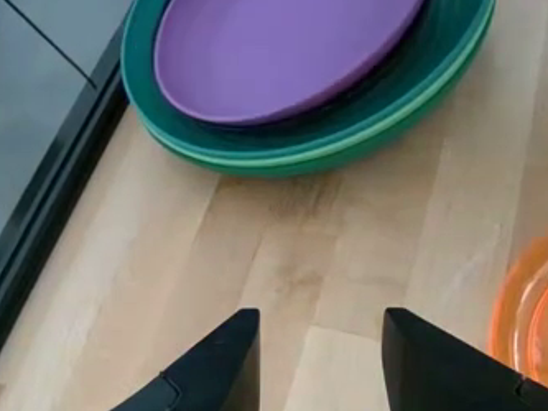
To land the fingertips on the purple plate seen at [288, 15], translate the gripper 0.000 m left, 0.081 m up and 0.299 m forward.
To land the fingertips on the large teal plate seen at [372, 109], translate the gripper 0.044 m right, 0.027 m up and 0.206 m forward.
